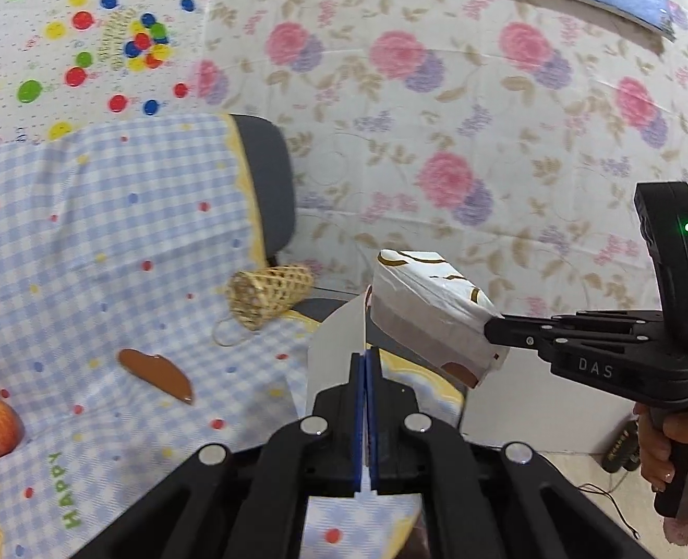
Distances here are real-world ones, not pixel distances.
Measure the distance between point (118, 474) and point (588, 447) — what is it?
1093 mm

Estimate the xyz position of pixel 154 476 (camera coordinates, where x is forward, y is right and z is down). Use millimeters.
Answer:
(219, -179, 180)

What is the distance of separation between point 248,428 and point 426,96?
2.003 ft

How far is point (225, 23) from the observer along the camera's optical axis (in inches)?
23.13

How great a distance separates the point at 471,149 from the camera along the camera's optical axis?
1.764 ft

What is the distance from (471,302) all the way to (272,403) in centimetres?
24.3

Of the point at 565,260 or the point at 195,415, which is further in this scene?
the point at 565,260

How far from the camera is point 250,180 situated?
1.701 ft

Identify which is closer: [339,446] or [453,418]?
[339,446]

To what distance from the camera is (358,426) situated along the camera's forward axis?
0.263ft

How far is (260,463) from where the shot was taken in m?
0.063

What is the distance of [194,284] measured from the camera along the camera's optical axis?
1.534 ft

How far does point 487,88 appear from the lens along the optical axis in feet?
1.577

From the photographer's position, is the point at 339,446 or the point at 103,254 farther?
the point at 103,254

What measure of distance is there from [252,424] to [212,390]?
0.080 metres

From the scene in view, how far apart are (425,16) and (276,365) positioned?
680 millimetres

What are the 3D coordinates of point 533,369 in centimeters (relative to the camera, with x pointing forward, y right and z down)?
(64.1, 44.5, 21.3)

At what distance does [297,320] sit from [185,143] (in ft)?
1.123

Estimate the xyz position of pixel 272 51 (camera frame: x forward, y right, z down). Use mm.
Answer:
(587, -171, -520)

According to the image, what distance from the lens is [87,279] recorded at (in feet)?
1.050

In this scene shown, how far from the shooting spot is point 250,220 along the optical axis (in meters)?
0.524

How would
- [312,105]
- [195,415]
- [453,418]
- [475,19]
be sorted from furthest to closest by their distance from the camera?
1. [312,105]
2. [475,19]
3. [453,418]
4. [195,415]

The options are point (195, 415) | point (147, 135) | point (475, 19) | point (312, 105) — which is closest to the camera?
point (195, 415)
